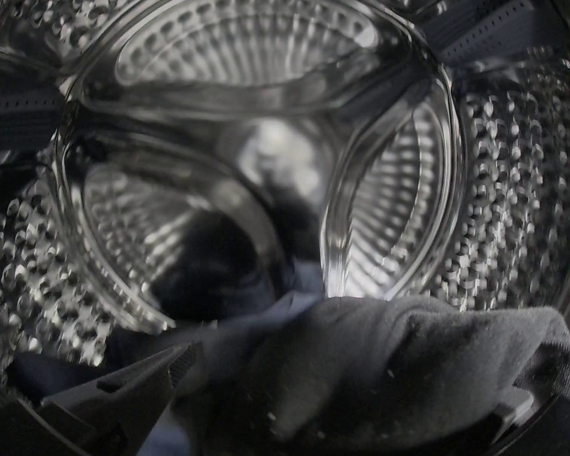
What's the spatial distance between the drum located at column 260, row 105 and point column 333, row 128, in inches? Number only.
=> 2.6
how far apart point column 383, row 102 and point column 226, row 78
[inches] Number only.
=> 5.9
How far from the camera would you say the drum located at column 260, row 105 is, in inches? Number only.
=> 6.0
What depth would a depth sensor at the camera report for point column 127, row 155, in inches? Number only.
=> 6.3
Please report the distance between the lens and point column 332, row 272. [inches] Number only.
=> 8.0
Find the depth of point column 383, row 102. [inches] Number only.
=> 6.6
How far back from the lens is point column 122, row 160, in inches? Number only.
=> 6.3
